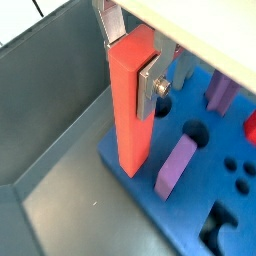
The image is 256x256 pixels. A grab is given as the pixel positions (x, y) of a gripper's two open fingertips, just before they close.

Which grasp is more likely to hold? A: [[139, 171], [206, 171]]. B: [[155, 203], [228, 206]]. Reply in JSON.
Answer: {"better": "A", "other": "slips"}

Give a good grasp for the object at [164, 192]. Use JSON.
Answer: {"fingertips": [[159, 158], [186, 185]]}

